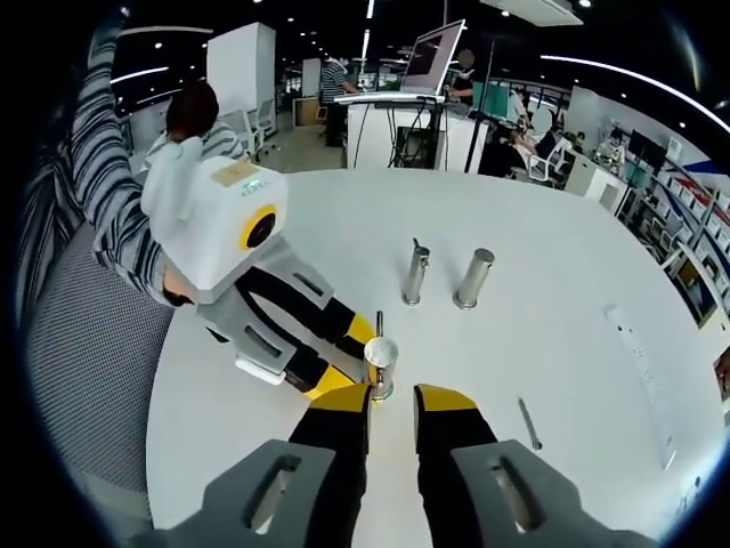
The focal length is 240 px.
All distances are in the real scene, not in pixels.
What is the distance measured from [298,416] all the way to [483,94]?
1.877 m

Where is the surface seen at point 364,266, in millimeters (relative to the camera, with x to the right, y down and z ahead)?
(-17, -14, 272)

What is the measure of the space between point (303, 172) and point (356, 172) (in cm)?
11.4

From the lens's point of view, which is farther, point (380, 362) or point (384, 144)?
point (384, 144)

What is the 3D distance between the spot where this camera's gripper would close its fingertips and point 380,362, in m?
0.017

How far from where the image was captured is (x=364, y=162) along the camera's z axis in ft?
6.401

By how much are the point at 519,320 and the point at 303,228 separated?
0.294 m

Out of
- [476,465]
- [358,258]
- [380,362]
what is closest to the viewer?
[476,465]

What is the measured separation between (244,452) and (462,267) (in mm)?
292

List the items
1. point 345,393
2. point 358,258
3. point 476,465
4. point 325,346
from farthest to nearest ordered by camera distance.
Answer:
1. point 358,258
2. point 325,346
3. point 345,393
4. point 476,465

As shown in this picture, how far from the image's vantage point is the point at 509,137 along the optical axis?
76.45 inches

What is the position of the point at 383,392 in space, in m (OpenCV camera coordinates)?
(0.003, 0.079, 0.157)

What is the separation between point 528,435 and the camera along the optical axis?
14.1cm

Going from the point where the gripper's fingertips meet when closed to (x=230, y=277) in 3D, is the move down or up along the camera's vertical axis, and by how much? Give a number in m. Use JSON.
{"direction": "up", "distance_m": 0.063}

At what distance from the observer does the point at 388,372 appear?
0.133 meters

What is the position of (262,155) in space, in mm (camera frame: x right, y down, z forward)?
(-1726, -1825, 2940)

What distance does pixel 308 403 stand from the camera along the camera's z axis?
0.162 m

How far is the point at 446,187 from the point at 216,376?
0.480 m

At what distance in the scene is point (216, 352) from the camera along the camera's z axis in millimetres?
180

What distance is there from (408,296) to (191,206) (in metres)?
0.193

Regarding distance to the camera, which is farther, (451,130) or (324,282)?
(451,130)

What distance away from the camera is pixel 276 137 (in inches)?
144.91

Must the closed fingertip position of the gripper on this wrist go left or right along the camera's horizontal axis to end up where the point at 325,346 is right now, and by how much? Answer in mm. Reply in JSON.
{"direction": "left", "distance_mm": 50}

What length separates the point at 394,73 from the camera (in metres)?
3.192

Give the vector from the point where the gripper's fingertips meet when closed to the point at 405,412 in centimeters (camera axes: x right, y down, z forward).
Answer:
(1.5, 3.9, 3.7)

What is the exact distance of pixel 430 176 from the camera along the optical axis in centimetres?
48.6

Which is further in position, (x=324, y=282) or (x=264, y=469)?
(x=324, y=282)
